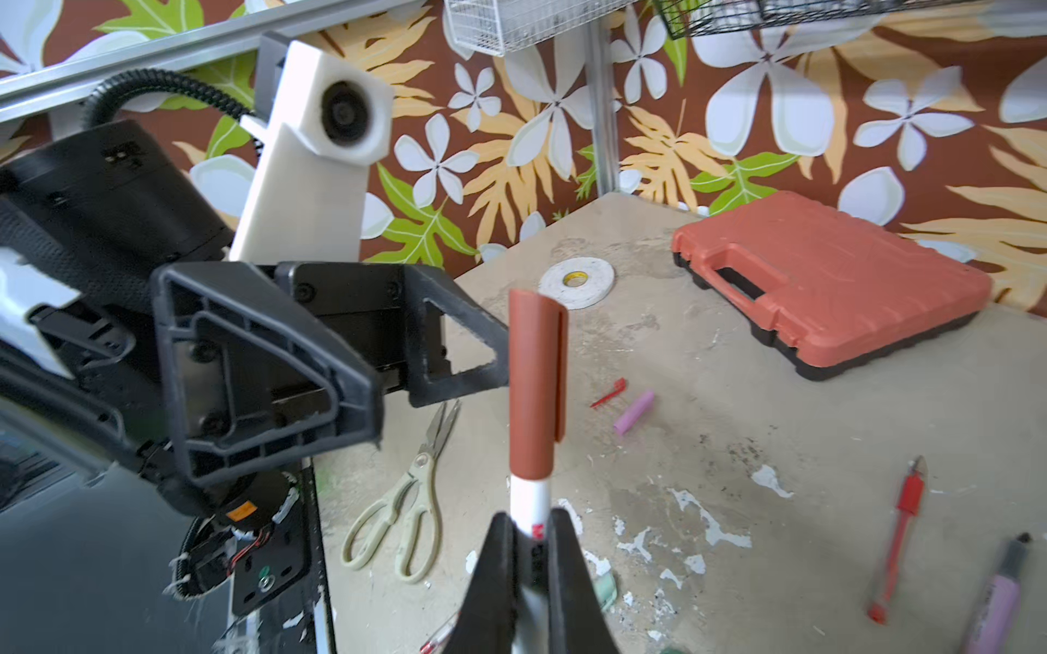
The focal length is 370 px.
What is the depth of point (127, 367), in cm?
20.3
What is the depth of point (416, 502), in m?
0.379
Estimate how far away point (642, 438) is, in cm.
37.9
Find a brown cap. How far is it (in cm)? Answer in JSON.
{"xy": [536, 314], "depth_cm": 8.2}
